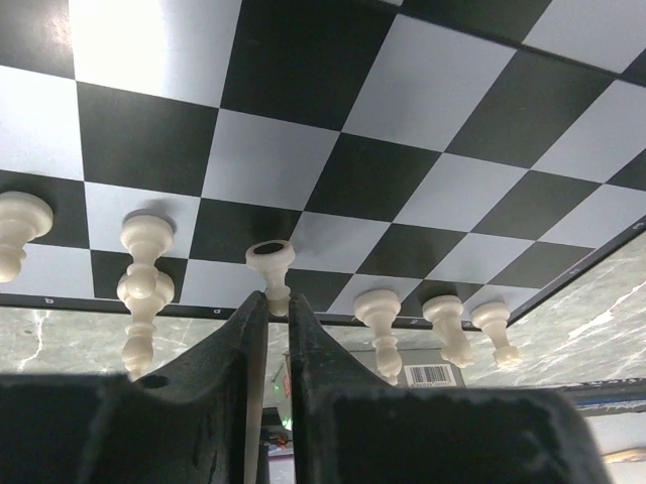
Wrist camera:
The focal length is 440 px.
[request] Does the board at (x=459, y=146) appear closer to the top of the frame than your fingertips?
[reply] Yes.
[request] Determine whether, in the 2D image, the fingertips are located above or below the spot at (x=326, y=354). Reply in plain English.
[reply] The fingertips appear above the spot at (x=326, y=354) in the 2D image.
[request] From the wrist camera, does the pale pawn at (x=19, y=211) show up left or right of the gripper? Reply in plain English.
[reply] The answer is left.
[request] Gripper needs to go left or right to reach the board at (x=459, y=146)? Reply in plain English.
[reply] Pretty sure it's right.
